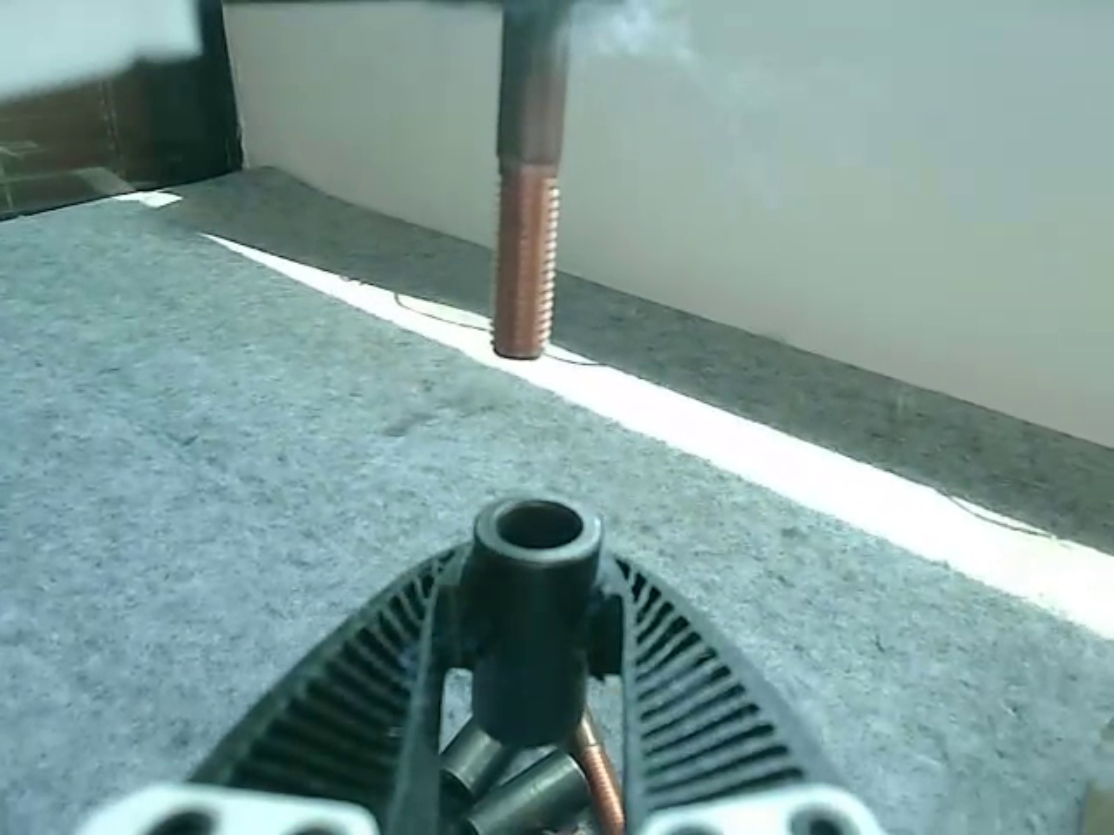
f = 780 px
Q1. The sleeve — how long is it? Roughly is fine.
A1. The real-world length of the sleeve comes to approximately 39 millimeters.

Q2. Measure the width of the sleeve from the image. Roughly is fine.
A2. Measured across, the sleeve comes to 19 millimeters.

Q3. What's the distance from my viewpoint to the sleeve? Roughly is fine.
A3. The distance between the lens and the sleeve is 110 millimeters.

